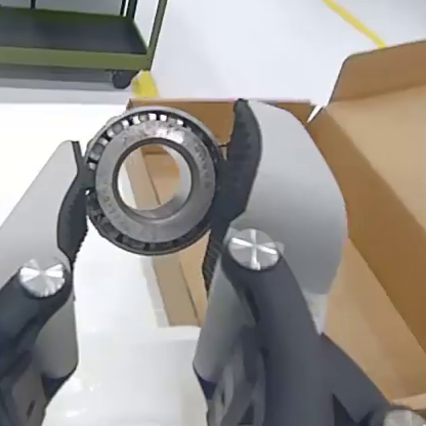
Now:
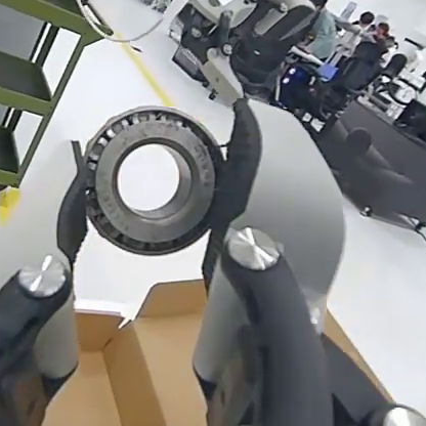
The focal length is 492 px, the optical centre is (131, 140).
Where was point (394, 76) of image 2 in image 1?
out of view
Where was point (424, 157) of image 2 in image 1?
out of view
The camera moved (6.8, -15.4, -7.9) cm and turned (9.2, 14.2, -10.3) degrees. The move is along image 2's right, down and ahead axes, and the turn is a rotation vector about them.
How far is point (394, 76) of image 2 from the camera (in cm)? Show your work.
In image 1: out of view, so can't triangulate
Depth by eye ≈ 331.8 cm
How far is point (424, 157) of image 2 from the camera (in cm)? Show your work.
In image 1: out of view, so can't triangulate
Depth by eye ≈ 275.7 cm
